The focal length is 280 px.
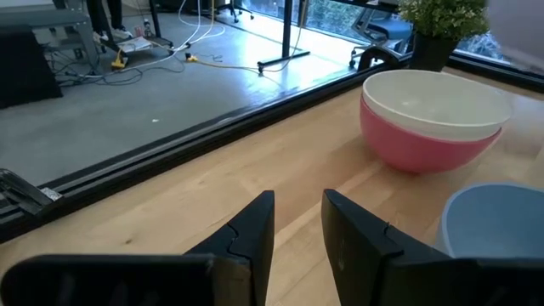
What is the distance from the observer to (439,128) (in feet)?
0.859

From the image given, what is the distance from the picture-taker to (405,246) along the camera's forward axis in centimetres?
6.3

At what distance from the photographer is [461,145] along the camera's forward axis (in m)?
0.270

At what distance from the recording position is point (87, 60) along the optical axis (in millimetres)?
2733

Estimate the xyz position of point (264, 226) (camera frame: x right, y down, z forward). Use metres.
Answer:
(-0.003, 0.020, 0.075)

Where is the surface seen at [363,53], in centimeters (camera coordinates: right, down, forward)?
(20.4, -23.2, 62.9)

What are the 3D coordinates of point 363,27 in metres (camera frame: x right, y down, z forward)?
(1.056, -1.513, 3.245)

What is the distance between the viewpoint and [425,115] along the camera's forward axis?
15.05 inches

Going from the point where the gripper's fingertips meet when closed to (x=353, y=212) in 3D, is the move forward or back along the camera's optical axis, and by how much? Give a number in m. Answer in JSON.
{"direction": "back", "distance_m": 0.027}

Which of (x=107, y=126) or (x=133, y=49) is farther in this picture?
(x=133, y=49)

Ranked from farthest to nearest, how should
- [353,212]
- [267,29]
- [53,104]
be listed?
1. [267,29]
2. [53,104]
3. [353,212]

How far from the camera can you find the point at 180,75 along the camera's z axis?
266.9 centimetres

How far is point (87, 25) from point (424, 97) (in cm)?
305.6

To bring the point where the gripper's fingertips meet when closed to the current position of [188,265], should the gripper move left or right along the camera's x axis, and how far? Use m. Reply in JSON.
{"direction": "left", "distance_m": 0.021}

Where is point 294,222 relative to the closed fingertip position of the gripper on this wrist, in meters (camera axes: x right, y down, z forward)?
(0.010, 0.048, 0.166)

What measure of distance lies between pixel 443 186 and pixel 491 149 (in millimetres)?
144

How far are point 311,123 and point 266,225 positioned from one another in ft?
1.189

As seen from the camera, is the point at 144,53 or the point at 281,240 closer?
the point at 281,240

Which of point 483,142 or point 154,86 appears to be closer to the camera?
point 483,142

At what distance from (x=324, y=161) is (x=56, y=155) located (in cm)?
189.3

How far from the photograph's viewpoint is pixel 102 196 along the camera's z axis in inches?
11.26

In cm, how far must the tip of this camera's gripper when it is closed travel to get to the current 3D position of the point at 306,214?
18.2

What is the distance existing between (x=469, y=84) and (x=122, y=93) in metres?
2.522

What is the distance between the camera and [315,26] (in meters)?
3.584

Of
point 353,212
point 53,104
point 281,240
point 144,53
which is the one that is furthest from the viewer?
point 144,53

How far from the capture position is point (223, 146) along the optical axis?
1.209 feet

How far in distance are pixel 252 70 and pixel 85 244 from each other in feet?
9.218
